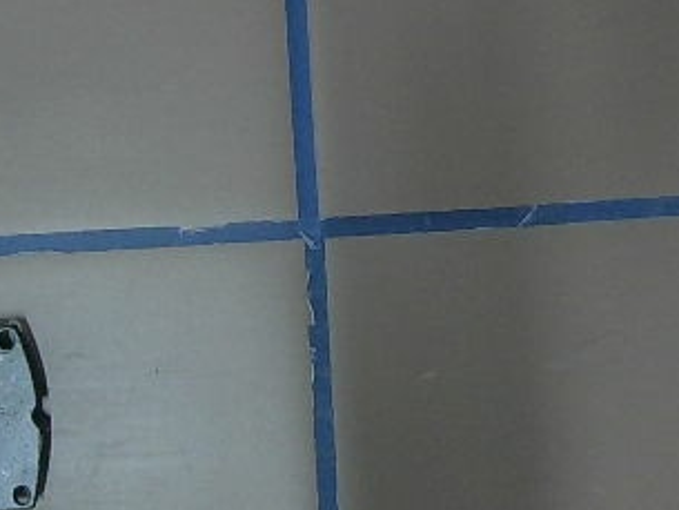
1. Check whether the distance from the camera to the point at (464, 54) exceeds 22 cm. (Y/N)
Y.
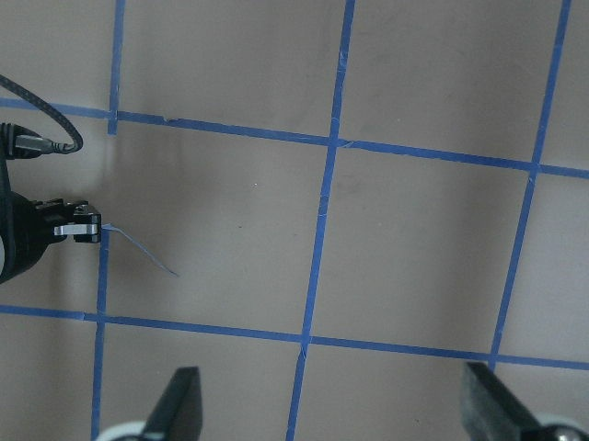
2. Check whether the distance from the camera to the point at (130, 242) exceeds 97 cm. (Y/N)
N.
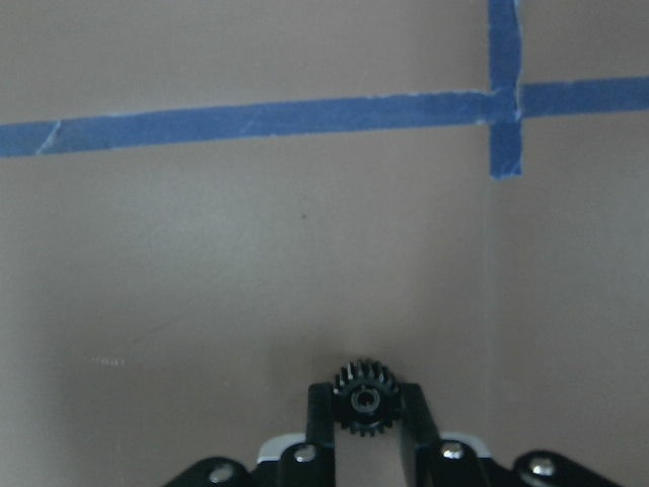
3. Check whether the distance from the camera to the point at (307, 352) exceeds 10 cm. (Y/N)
Y.
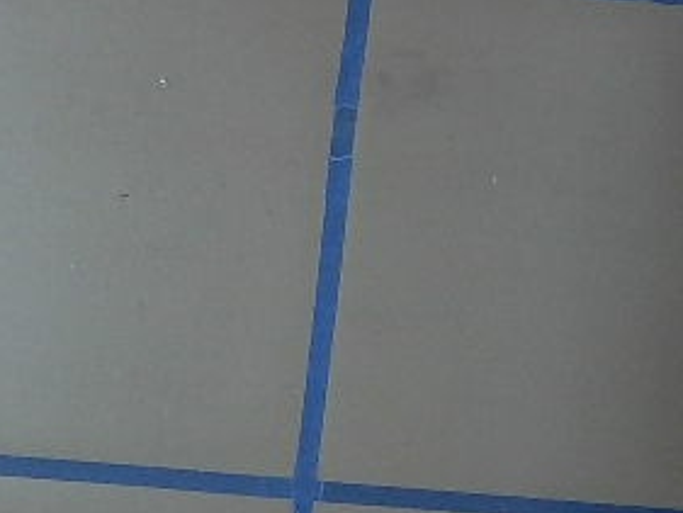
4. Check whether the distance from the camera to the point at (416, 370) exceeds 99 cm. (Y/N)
N.
